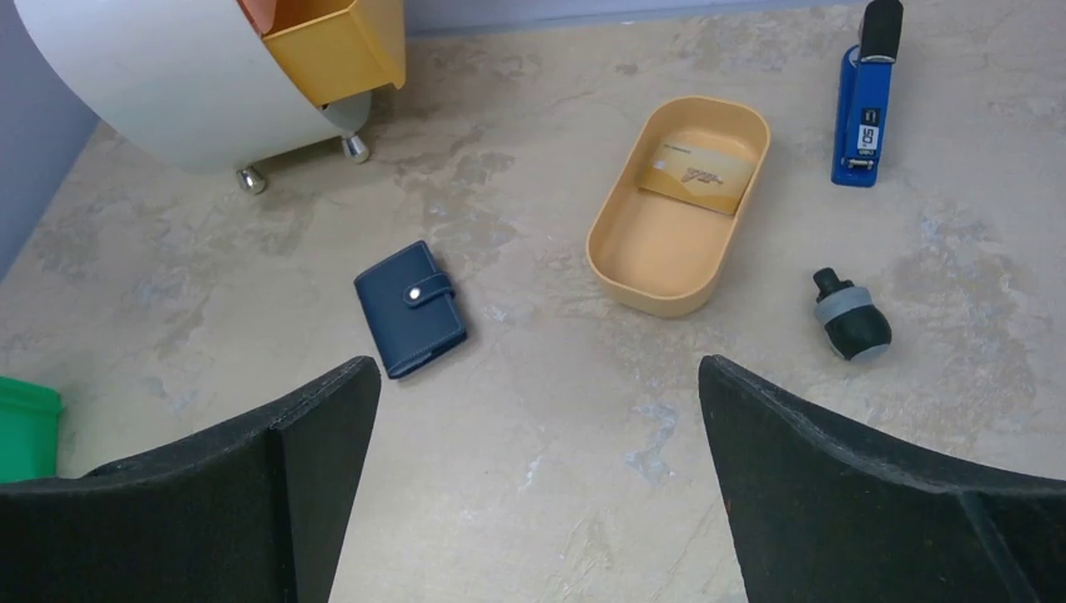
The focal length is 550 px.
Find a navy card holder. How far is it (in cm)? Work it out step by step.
Location: (405, 292)
Edge pixels: (369, 329), (453, 287)
Size in pixels = sqrt((453 - 369)^2 + (329 - 287)^2) = 94 px
Physical size: about 7.9 cm
Depth = focal length * physical size / size in pixels = 550 * 7.9 / 94 = 46.2 cm
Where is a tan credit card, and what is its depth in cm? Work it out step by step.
Location: (700, 176)
Edge pixels: (651, 161), (744, 189)
Size in pixels = sqrt((744 - 651)^2 + (189 - 161)^2) = 97 px
Physical size: about 8.1 cm
Depth = focal length * physical size / size in pixels = 550 * 8.1 / 97 = 45.9 cm
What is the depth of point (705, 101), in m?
0.46
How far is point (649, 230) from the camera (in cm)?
46.4
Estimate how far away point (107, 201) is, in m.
0.65
